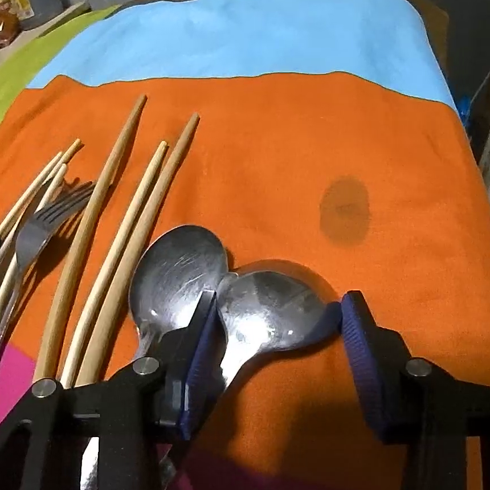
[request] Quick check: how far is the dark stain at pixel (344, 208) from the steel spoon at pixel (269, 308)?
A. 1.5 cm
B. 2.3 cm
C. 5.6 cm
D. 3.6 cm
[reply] C.
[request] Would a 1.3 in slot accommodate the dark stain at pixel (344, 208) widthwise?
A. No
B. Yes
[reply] B.
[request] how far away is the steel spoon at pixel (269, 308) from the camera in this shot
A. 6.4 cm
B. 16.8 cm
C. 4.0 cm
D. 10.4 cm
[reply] D.
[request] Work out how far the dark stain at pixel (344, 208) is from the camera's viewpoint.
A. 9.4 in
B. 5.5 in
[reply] B.
